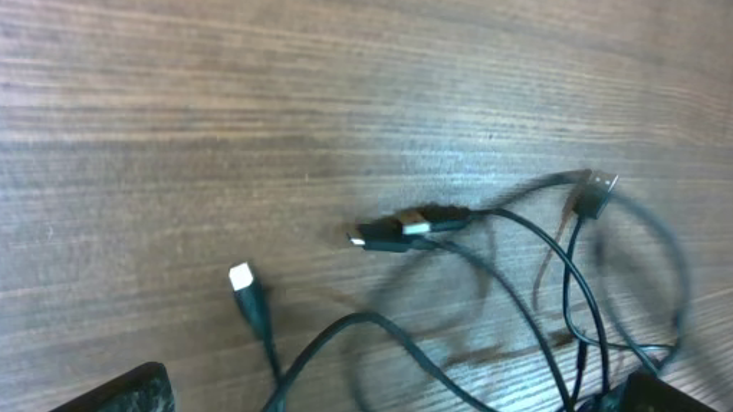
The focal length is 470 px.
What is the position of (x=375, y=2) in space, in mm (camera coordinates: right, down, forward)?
(4, -83, 193)

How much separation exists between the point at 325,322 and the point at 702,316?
0.324 metres

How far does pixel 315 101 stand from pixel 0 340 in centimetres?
12.9

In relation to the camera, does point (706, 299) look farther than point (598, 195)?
Yes

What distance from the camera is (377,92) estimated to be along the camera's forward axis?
19.8cm

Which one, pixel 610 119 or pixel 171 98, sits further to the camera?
pixel 610 119

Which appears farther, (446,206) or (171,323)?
(446,206)

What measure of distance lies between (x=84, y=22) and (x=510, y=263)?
20.7 centimetres

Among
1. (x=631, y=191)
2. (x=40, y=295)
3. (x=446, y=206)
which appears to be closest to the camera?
(x=40, y=295)

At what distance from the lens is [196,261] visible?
0.172 m

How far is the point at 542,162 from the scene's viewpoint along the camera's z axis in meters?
0.246

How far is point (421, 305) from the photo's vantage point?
22.0 cm

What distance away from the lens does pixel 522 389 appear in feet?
0.850

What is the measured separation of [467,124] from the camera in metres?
0.221

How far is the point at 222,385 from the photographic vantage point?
0.181 metres

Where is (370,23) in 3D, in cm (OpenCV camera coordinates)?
(0.2, -7.4, 19.3)

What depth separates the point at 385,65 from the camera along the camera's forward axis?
19.8 centimetres

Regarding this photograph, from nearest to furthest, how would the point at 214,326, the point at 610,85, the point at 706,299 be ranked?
the point at 214,326 → the point at 610,85 → the point at 706,299

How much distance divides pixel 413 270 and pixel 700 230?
0.256 metres

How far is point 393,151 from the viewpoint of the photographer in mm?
204

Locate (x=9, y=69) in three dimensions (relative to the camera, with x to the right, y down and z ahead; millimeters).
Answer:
(-103, -39, 144)

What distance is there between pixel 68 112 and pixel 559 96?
0.722 feet

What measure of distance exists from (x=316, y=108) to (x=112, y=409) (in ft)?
0.434
